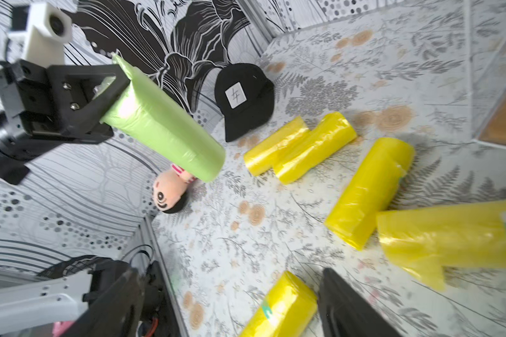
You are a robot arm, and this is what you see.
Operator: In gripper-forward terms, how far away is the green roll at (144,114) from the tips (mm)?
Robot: The green roll at (144,114): 155 mm.
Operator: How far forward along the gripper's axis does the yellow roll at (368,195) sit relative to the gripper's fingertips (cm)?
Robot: 14.8 cm in the pointing direction.
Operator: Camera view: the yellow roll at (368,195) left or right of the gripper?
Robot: Right, that's it.
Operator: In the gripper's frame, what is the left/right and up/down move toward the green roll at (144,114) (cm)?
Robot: The in-plane displacement from the gripper axis to the green roll at (144,114) amounts to 9.1 cm left and 2.6 cm up.
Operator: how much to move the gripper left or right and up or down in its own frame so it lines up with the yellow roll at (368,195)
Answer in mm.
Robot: To line the gripper up with the yellow roll at (368,195) in its own frame, it should move 162 mm right and 63 mm down.
